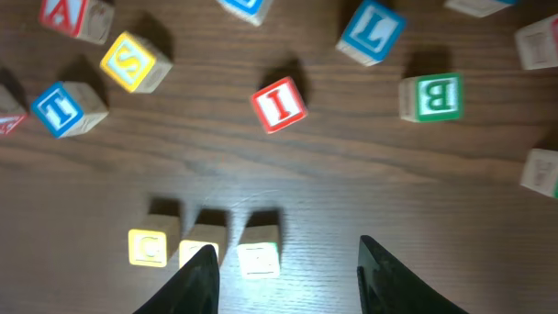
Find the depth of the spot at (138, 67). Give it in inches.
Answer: 8.1 in
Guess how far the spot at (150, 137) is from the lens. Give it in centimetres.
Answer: 24.5 cm
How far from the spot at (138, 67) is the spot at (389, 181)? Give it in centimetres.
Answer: 20.7 cm
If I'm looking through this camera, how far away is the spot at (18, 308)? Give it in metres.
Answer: 0.289 m
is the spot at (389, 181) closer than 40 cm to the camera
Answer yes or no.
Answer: yes
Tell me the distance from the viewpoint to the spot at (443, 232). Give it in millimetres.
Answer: 247 mm
